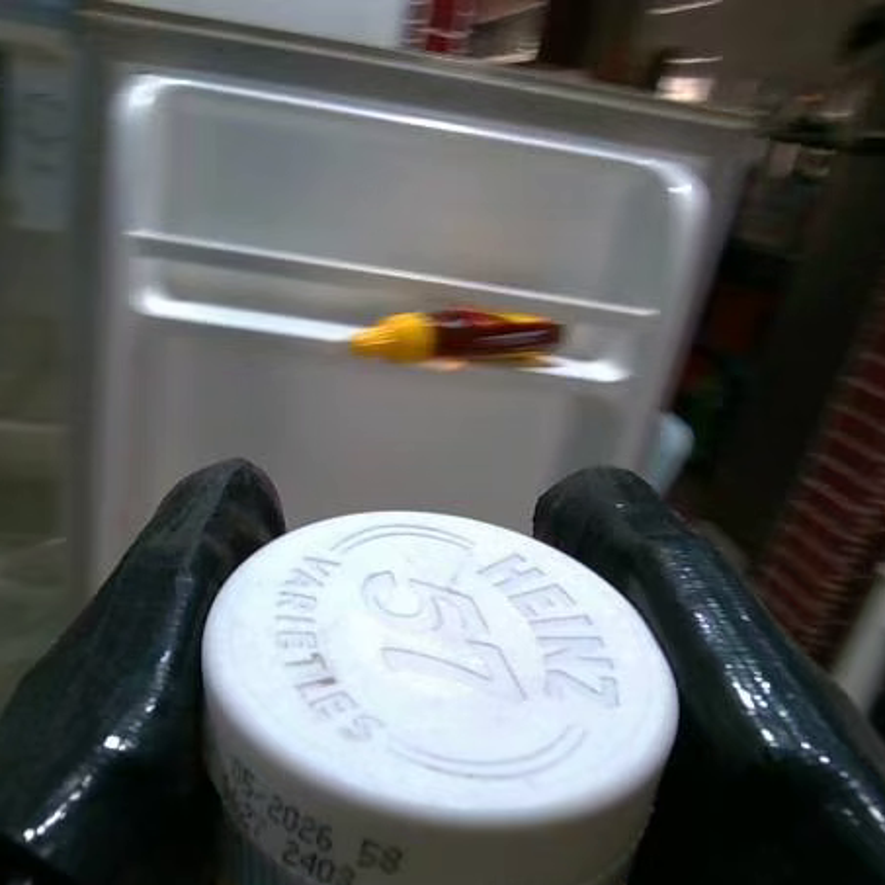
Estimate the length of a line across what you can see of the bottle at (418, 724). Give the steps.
Physical span ≈ 3.6 cm
Edges: (208, 724), (676, 724)
Apparent span = 676 - 208 = 468 px
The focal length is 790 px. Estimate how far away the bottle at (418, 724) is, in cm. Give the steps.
Distance = focal length × physical span / apparent span = 790 × 3.6 / 468 = 6.1 cm
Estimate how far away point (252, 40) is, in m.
0.511
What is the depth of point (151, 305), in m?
0.507
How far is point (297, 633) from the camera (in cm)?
6.3
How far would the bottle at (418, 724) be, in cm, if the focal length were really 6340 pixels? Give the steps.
Distance = focal length × physical span / apparent span = 6340 × 3.6 / 468 = 48.8 cm
